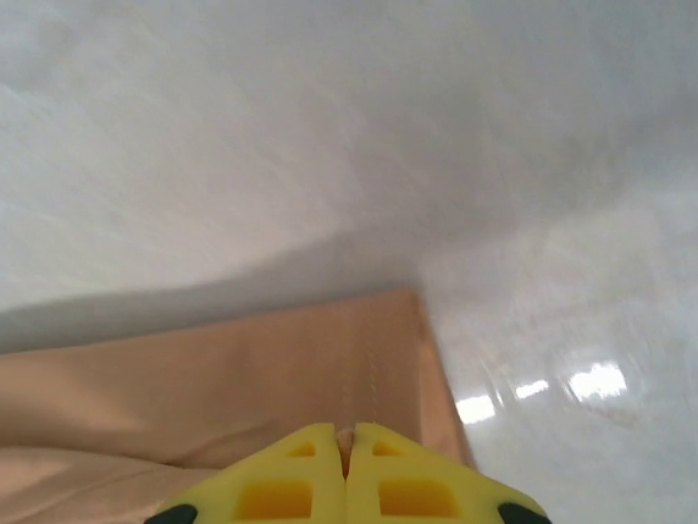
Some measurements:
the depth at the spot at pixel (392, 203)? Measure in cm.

12.9

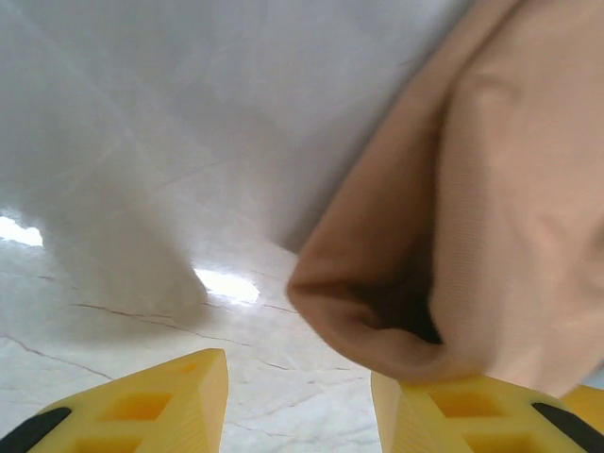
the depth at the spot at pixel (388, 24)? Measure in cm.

7.4

